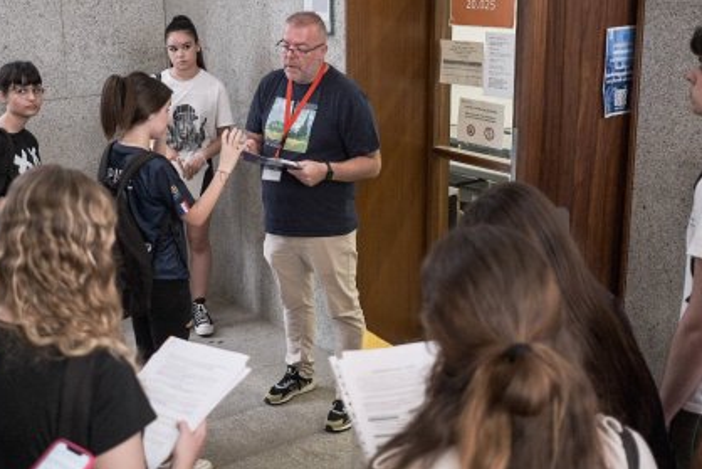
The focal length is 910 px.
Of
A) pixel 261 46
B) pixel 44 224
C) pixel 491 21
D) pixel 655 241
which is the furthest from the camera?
pixel 261 46

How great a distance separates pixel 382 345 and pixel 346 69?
134 centimetres

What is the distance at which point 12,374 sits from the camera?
159 centimetres

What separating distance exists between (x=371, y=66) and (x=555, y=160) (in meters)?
1.32

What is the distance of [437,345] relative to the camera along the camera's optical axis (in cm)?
145

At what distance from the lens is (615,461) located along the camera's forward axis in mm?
1420

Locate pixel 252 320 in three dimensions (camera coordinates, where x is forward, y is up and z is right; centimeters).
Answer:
(538, -51, -58)

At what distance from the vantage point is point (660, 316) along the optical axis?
351cm

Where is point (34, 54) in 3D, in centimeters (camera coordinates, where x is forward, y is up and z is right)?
(520, 105, -185)

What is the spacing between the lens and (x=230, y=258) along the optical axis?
5.51 m

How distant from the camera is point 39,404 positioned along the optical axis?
1.58 meters

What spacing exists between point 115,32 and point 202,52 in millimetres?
623

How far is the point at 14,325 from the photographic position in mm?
1639

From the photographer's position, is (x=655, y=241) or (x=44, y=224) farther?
(x=655, y=241)

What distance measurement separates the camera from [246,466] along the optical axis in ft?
12.0

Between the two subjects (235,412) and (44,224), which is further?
(235,412)

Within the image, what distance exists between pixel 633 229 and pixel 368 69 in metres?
1.48

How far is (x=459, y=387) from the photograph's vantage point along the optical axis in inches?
53.8

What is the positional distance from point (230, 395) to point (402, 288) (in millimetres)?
1046

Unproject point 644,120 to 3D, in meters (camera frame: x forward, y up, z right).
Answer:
(3.40, 0.42, 1.07)

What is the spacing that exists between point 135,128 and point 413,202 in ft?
5.68

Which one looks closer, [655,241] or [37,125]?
[655,241]

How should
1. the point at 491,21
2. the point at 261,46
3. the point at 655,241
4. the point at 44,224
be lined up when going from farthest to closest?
1. the point at 261,46
2. the point at 491,21
3. the point at 655,241
4. the point at 44,224
